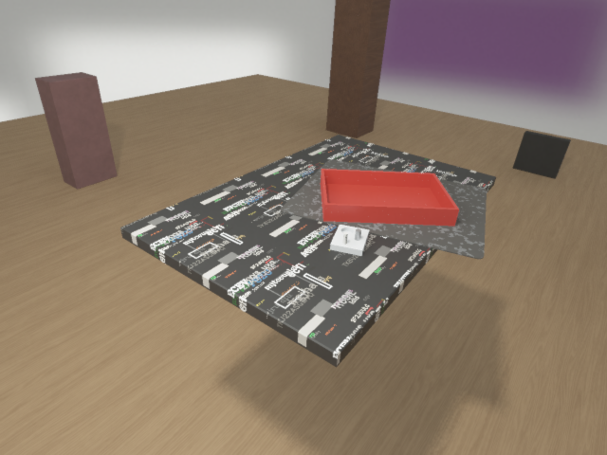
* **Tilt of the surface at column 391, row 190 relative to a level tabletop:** 2 deg
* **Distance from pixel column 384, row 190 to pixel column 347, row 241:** 27.4cm
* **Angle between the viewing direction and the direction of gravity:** 59 deg
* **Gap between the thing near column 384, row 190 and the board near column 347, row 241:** 2.9cm
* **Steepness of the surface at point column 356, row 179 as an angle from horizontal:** 88 deg
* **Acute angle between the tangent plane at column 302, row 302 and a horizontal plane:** 0 deg
